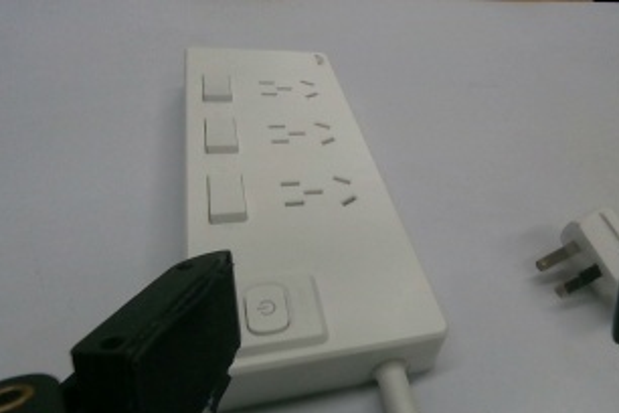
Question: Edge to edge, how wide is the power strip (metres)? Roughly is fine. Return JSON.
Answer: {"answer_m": 0.08}

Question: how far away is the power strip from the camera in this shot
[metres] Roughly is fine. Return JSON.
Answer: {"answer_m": 0.18}

